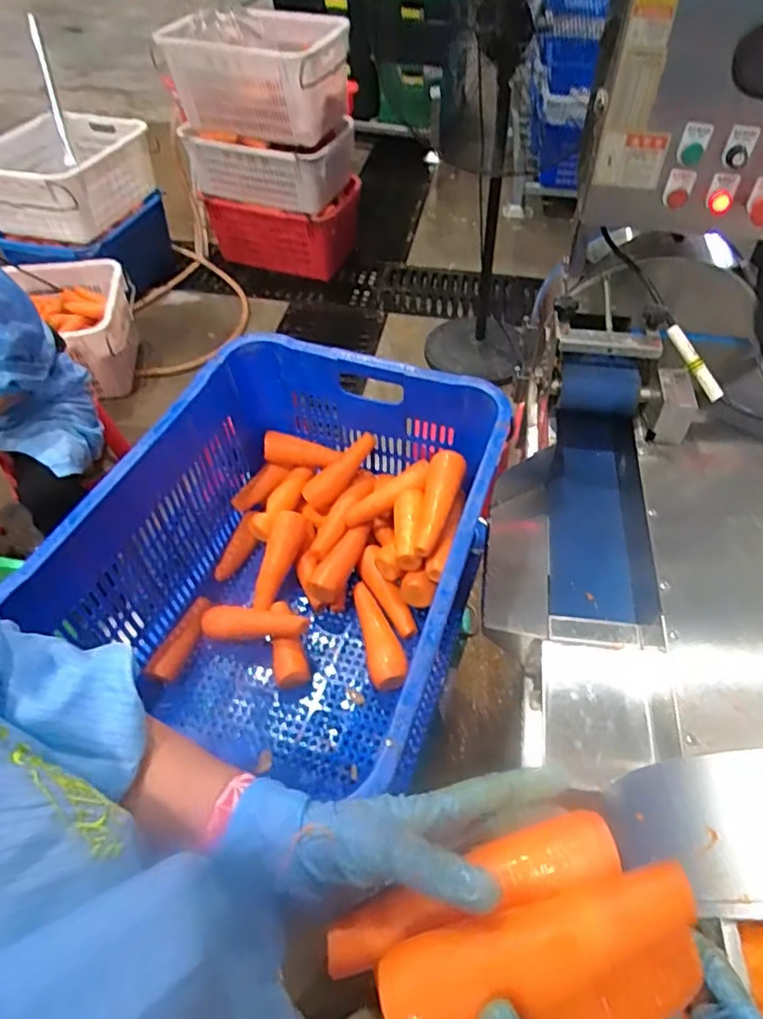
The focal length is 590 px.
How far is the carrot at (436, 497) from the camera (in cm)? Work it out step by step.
Endpoints: (451, 450), (426, 558)
Actual size ≈ 16.0 cm
Size in the image = √((451 - 426)² + (558 - 450)²) = 111 px
Distance = focal length · actual size / size in the image = 590 · 16.0 / 111 = 85.0 cm
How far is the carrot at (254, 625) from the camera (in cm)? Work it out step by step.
Endpoints: (200, 623), (308, 623)
Actual size ≈ 15.4 cm
Size in the image = 308 - 200 = 108 px
Distance = focal length · actual size / size in the image = 590 · 15.4 / 108 = 84.1 cm
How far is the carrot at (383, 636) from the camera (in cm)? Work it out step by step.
Endpoints: (363, 582), (384, 691)
Actual size ≈ 15.8 cm
Size in the image = √((384 - 363)² + (691 - 582)²) = 111 px
Distance = focal length · actual size / size in the image = 590 · 15.8 / 111 = 84.0 cm
